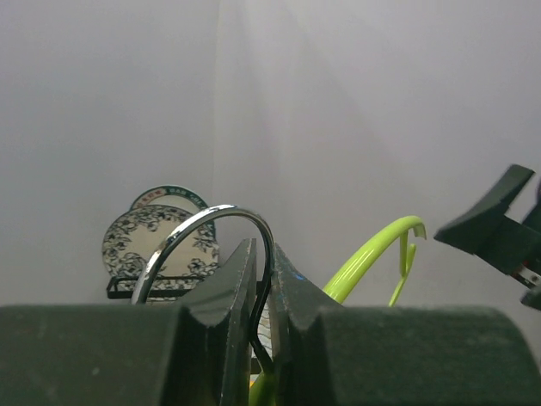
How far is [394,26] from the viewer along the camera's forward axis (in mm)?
612

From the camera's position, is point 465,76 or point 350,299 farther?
point 350,299

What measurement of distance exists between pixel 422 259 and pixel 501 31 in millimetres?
445

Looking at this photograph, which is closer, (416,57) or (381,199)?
(416,57)

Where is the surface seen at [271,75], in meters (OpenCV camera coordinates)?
(0.002, -0.299, 0.793)

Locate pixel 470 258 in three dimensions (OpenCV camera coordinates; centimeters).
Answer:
(40.3, 11.2, 68.1)

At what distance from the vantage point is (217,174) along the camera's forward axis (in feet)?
3.344

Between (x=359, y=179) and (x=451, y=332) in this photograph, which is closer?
(x=451, y=332)

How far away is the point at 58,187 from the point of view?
2.194ft

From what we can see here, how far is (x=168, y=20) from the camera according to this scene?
734mm

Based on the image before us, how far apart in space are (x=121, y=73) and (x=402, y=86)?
0.564m

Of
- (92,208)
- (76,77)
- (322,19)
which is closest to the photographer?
(76,77)

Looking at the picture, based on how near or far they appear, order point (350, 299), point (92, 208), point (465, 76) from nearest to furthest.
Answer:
1. point (465, 76)
2. point (92, 208)
3. point (350, 299)

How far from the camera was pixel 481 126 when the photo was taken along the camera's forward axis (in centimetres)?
59.1

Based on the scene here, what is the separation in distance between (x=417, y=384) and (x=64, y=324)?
3.3 cm

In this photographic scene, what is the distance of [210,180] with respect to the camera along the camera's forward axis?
1.028 metres

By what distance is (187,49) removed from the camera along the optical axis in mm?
800

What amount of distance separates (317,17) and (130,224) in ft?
1.805

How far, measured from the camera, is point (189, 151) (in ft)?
3.016

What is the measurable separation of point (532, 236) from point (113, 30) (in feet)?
2.452

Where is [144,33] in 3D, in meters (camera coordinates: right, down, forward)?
(-0.265, -0.358, 0.704)

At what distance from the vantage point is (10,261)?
0.638 metres

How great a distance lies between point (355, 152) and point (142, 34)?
51.8cm
